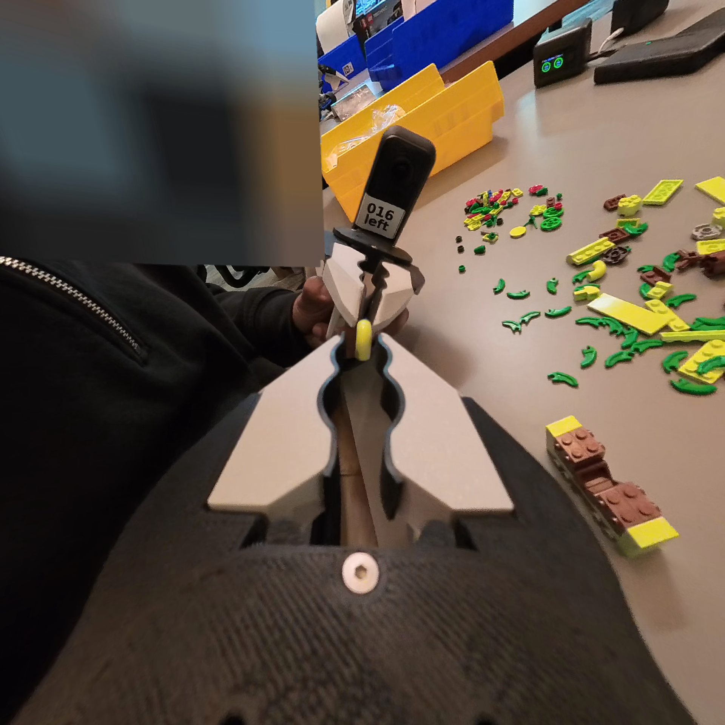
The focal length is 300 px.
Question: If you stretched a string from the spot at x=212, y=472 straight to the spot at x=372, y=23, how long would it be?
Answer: 137.7 cm

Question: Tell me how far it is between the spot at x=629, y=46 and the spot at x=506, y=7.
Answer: 37.2 cm

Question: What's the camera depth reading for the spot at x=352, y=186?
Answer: 49.6 cm

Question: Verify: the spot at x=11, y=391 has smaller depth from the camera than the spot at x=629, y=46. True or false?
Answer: True

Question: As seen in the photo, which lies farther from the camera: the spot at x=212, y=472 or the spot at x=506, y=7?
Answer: The spot at x=506, y=7

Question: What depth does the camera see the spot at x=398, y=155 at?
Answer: 23.3 cm

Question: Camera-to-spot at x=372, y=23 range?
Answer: 93.7 cm

